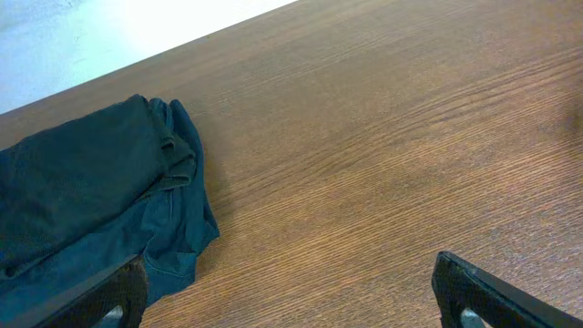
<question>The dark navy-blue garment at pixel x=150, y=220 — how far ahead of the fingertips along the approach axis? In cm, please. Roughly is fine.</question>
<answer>14 centimetres from the fingertips.</answer>
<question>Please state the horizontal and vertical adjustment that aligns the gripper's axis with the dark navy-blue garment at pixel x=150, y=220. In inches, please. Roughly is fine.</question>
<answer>Move 5 inches left and 3 inches down.</answer>
